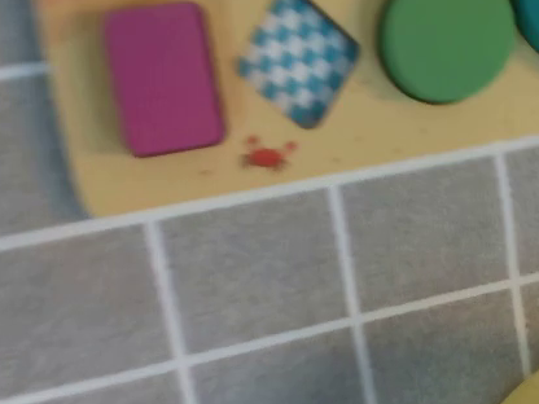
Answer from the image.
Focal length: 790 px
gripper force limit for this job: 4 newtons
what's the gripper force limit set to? the gripper force limit is 4 newtons.
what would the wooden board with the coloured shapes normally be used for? playing and learning shapes
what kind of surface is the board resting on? grey tiles with white lines
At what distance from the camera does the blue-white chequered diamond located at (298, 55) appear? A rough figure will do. 20 centimeters
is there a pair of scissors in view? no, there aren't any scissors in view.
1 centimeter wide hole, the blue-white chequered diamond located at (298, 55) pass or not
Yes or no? no
